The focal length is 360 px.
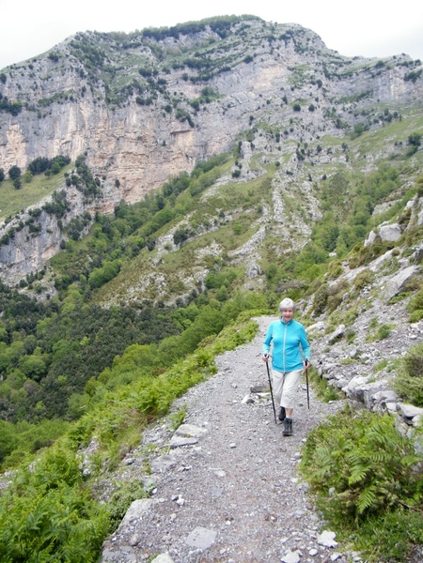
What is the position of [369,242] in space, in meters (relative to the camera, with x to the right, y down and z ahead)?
(10.96, -2.70, 25.25)

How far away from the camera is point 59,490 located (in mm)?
6285

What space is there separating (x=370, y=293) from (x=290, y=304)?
10886 millimetres

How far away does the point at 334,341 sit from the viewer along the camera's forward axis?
45.9ft

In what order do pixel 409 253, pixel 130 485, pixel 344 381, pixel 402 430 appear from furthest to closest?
pixel 409 253
pixel 344 381
pixel 130 485
pixel 402 430

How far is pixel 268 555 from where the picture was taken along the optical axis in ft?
13.9

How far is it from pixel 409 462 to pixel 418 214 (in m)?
19.7

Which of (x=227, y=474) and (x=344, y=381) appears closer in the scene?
(x=227, y=474)

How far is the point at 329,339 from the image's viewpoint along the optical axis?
14375 mm

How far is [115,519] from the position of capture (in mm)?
5465

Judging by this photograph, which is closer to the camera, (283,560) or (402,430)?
(283,560)

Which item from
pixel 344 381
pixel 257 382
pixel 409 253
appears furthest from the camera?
pixel 409 253

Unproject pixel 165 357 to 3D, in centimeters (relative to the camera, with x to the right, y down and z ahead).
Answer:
(-559, 928, 4472)

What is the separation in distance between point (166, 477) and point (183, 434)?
66.9 inches

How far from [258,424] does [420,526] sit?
4684mm

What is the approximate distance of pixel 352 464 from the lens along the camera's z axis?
4.74m

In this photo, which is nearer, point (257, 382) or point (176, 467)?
point (176, 467)

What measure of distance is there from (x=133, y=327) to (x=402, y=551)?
259 ft

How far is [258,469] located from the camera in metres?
6.14

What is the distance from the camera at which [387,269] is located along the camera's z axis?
60.6ft

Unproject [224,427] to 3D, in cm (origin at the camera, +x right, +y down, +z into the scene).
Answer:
(29, 333, 832)

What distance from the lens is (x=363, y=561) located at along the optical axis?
3781 millimetres

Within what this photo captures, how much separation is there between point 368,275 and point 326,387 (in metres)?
11.2
